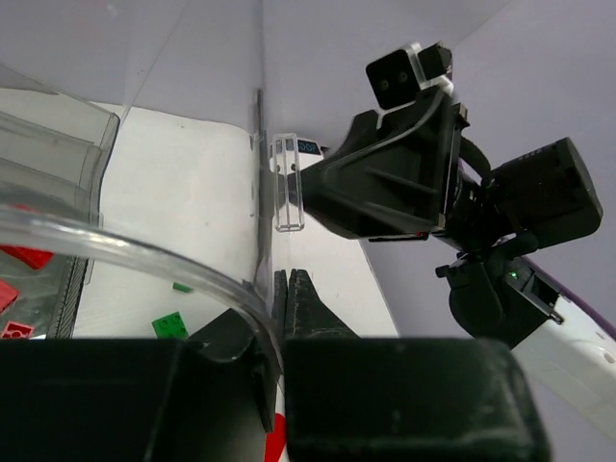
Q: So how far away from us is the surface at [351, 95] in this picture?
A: ~70.8 centimeters
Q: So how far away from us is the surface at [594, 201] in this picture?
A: ~25.4 centimeters
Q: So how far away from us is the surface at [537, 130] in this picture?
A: ~59.3 centimeters
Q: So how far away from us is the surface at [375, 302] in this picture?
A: ~71.5 centimeters
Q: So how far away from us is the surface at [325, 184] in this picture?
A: ~19.6 centimeters
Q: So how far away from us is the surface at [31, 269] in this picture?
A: ~36.1 centimeters
